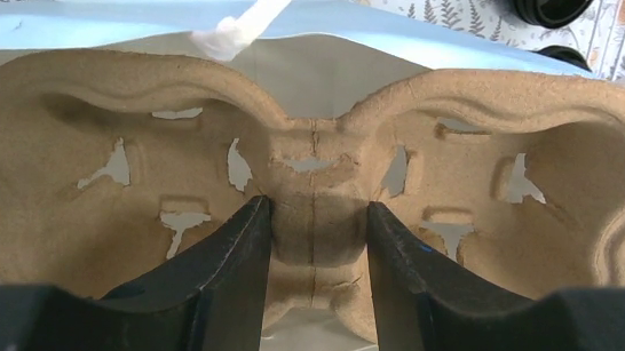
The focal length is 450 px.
If the image were mistakenly rotated a full 360 degrees, which side of centre would the brown pulp cup carrier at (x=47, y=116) land on, right or left?
a. left
b. right
Answer: a
If this photo were printed as a transparency, would the brown pulp cup carrier appear on the left or right when viewed face-up?
a. right
b. left
Answer: b
